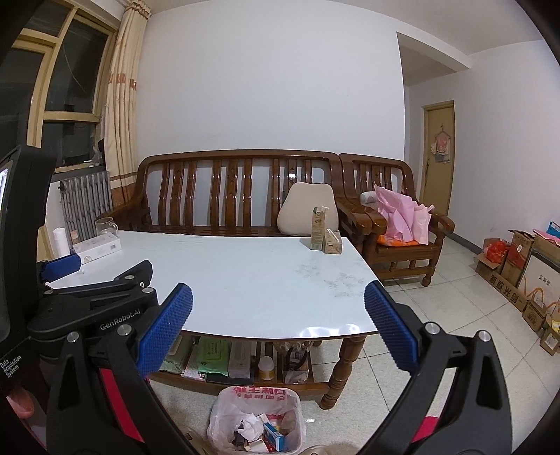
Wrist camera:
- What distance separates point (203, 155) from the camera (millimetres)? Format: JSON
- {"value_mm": 1537}
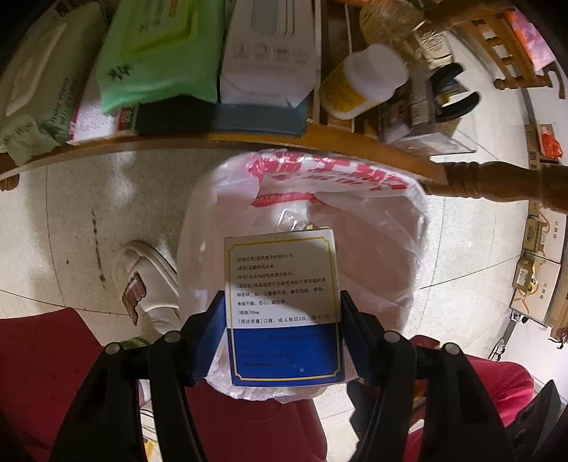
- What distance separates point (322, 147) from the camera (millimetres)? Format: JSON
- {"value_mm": 190}
